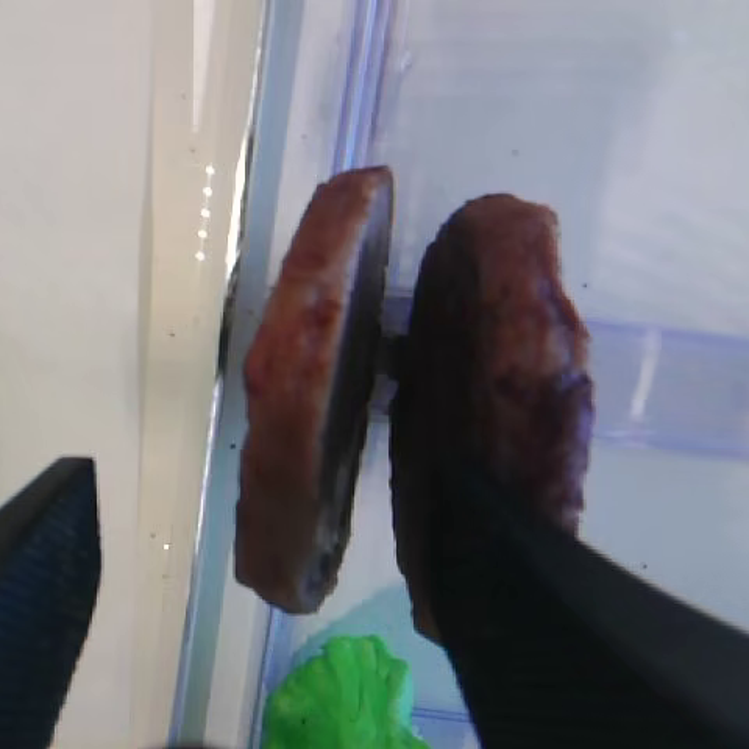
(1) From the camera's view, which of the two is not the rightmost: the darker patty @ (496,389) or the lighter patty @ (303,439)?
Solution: the lighter patty
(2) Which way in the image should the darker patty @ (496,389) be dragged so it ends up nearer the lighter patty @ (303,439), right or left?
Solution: left
